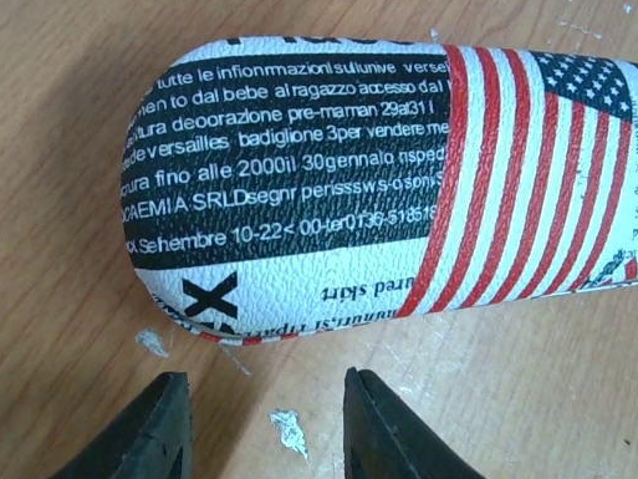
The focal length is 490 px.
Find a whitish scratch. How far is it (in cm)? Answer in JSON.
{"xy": [284, 421], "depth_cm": 11.3}
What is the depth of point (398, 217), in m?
0.09
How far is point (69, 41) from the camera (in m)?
0.11
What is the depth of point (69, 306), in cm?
10.2
